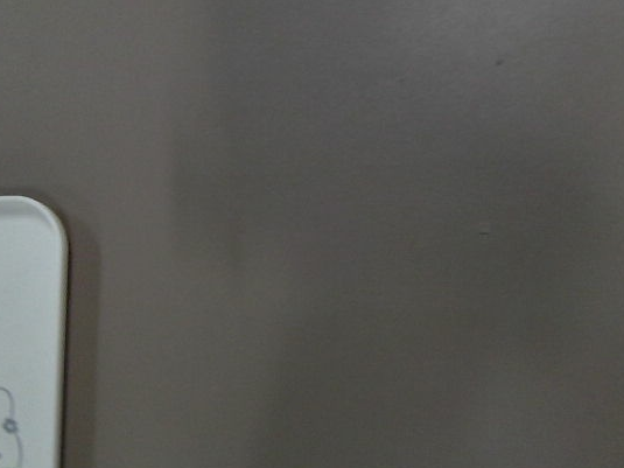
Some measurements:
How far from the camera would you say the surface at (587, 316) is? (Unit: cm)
28.1 cm

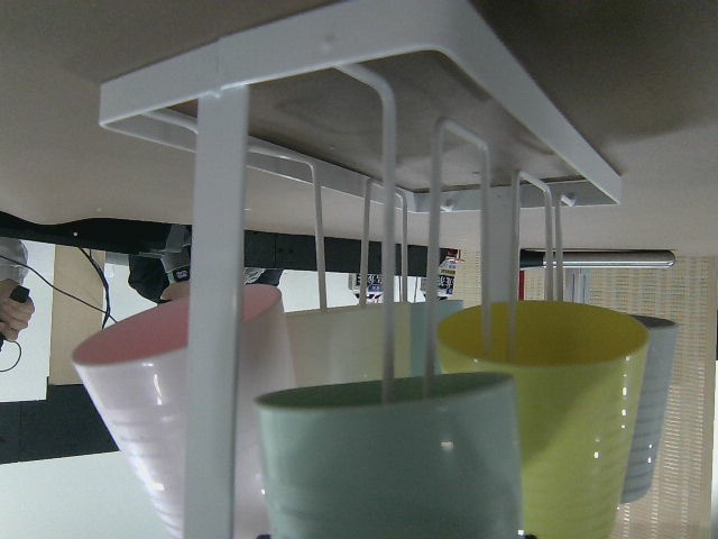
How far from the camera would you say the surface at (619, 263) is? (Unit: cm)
73.9 cm

